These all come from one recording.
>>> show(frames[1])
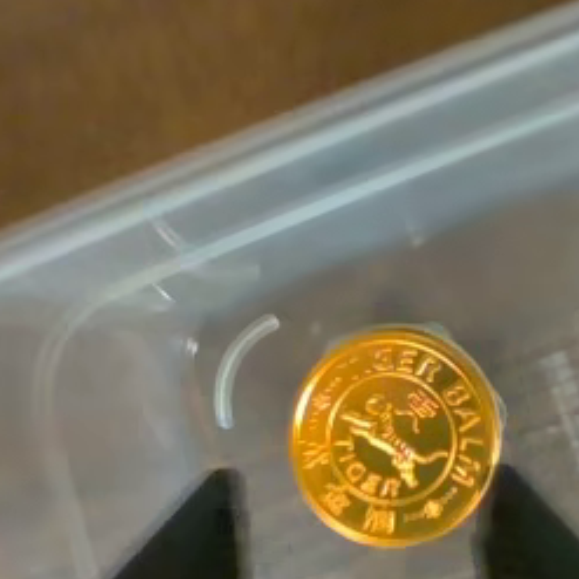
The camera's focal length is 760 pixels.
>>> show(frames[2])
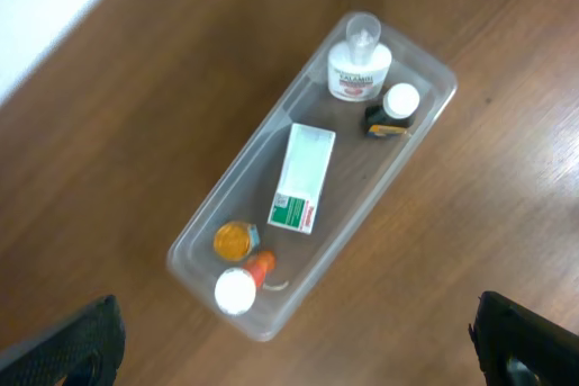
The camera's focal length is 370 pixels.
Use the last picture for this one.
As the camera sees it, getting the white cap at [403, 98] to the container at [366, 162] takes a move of 1.3 centimetres to the left, 5.1 centimetres down and 11.6 centimetres forward.
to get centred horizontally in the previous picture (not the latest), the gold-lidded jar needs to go left.
